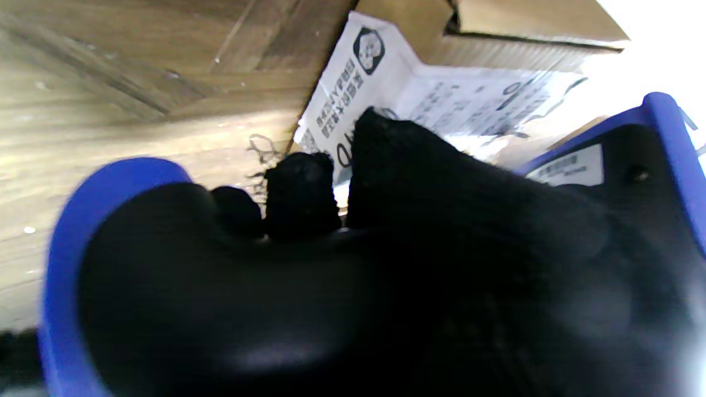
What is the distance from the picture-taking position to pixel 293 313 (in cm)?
6.5

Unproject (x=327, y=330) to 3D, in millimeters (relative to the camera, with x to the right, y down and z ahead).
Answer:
(-5, 25, 65)

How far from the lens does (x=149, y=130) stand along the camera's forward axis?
0.344 ft

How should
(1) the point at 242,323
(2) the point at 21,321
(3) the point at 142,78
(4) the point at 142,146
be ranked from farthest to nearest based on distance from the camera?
(2) the point at 21,321
(4) the point at 142,146
(3) the point at 142,78
(1) the point at 242,323

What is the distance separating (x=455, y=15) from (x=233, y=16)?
0.178 feet

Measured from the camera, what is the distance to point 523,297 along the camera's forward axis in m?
0.06

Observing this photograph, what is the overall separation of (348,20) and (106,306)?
92mm

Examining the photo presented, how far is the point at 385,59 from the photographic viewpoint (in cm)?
9.3

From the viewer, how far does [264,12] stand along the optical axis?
0.09 metres

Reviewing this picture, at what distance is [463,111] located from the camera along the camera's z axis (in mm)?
114

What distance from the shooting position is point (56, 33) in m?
0.07

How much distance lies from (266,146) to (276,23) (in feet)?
0.20

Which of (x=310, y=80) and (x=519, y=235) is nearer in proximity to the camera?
(x=519, y=235)

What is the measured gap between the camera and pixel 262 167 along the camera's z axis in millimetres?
158

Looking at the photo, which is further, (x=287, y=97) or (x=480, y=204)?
(x=287, y=97)

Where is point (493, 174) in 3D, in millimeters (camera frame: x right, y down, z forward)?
(32, -5, 77)

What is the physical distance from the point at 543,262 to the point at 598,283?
0.035 feet

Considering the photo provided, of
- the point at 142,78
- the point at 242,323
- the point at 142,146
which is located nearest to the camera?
the point at 242,323

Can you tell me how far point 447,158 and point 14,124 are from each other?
0.11 meters

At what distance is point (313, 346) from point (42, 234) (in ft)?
0.42

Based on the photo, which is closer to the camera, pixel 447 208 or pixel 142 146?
pixel 447 208

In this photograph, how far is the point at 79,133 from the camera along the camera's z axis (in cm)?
9.4

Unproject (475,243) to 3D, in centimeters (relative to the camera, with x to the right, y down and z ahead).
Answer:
(2.5, 0.9, 7.0)
